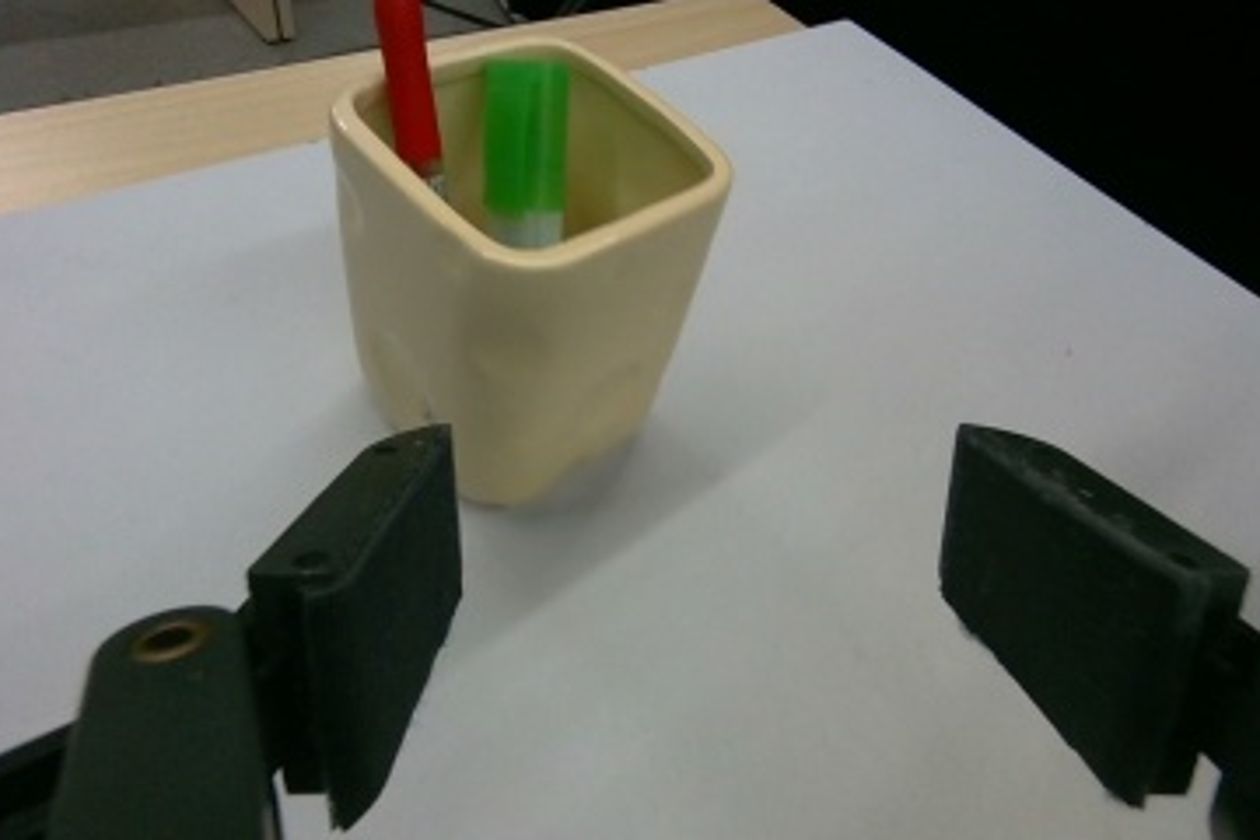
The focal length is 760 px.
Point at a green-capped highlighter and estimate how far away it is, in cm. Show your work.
Position in the image: (523, 82)
Edge pixels: (484, 154), (565, 154)
Apparent size = 565 - 484 = 81 px
Physical size: about 2.2 cm
Distance from the camera = focal length * physical size / apparent size = 760 * 2.2 / 81 = 20.6 cm
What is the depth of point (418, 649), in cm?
8.4
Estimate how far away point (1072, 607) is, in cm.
7.7
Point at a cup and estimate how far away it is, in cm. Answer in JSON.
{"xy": [512, 337], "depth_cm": 17.8}
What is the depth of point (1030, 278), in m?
0.399
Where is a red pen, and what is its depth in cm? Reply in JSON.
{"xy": [414, 96], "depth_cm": 18.9}
